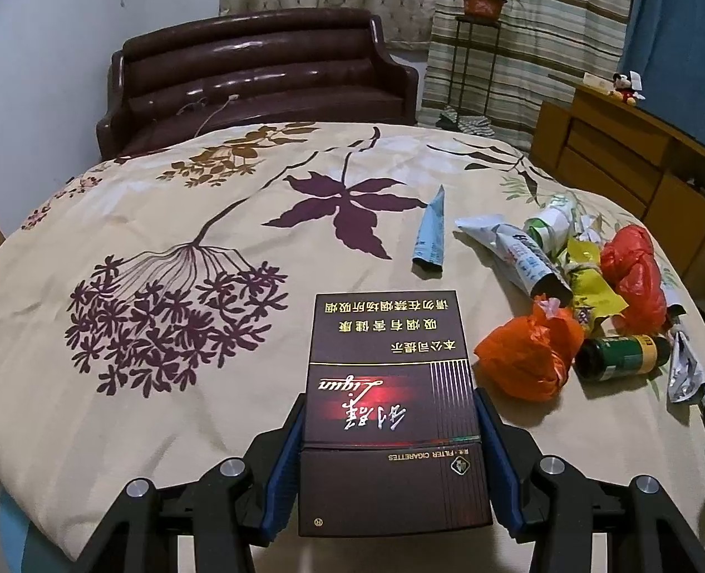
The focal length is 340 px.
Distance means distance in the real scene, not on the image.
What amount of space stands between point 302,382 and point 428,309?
67 millimetres

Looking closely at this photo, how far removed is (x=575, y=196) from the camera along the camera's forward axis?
1.025ft

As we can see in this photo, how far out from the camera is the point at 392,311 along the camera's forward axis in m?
0.12

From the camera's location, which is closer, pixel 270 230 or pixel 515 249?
pixel 515 249

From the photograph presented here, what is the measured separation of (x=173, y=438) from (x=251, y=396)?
0.04 meters

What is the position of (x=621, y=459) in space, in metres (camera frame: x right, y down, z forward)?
(0.127, 0.081, 0.109)

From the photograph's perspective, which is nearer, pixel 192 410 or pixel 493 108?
pixel 192 410

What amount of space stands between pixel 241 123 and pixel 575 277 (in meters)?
1.81

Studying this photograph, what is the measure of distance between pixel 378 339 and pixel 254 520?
72mm

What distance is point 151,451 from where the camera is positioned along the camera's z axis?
120 mm

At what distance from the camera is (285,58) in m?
1.93

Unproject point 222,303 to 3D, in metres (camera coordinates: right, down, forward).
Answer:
(-0.075, 0.008, 0.187)

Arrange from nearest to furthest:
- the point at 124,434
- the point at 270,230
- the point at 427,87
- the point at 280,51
1. the point at 124,434
2. the point at 270,230
3. the point at 280,51
4. the point at 427,87

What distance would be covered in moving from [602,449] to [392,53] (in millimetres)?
2809

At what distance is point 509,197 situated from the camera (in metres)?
0.29

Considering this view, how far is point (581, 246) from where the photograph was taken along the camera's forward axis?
0.635ft

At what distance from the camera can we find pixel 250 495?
0.07 metres

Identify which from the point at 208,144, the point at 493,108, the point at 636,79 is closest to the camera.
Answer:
the point at 208,144

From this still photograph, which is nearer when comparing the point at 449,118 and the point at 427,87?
the point at 449,118

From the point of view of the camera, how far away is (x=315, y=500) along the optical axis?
0.08 metres

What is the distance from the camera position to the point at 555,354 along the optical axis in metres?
0.13

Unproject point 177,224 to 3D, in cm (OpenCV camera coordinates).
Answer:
(-14.6, -5.4, 25.6)
